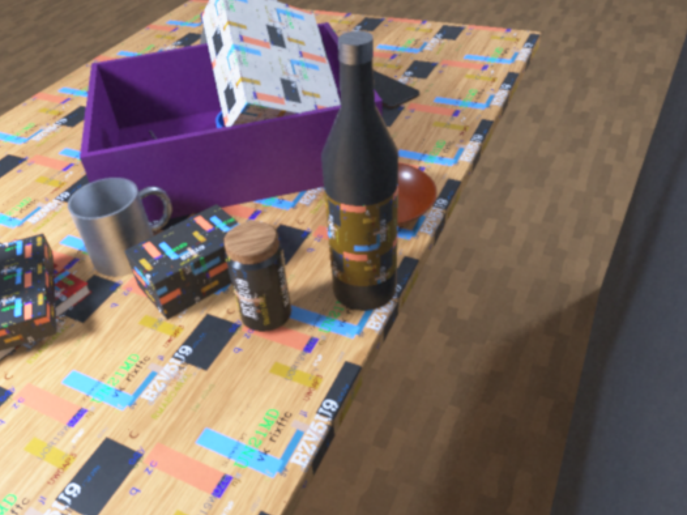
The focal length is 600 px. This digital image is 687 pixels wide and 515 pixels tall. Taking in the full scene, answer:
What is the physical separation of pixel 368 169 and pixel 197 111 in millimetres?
594

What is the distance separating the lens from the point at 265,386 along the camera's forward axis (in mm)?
616

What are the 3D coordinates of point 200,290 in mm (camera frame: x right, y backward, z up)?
(-170, -703, -40)

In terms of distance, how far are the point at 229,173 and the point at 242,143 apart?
49 millimetres

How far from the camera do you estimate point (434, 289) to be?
1603 millimetres

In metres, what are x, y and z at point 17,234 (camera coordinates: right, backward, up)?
(-0.464, -0.828, 0.033)

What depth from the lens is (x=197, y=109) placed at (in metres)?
1.051

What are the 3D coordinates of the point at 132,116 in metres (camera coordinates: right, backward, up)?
(-0.368, -1.028, 0.245)

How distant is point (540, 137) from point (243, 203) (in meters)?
1.551

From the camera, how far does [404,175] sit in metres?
0.848

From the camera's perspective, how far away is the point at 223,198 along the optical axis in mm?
840

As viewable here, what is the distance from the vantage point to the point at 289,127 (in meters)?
0.796

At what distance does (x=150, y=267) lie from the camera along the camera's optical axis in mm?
671

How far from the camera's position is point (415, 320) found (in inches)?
59.99

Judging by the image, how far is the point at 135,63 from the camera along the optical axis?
0.971m
